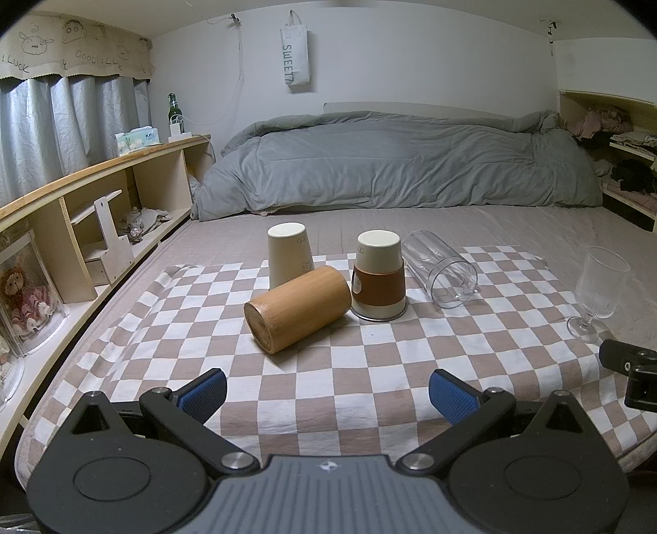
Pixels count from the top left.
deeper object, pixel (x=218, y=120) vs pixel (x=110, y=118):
pixel (x=218, y=120)
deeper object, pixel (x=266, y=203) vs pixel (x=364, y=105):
pixel (x=364, y=105)
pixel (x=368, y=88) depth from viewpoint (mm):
1163
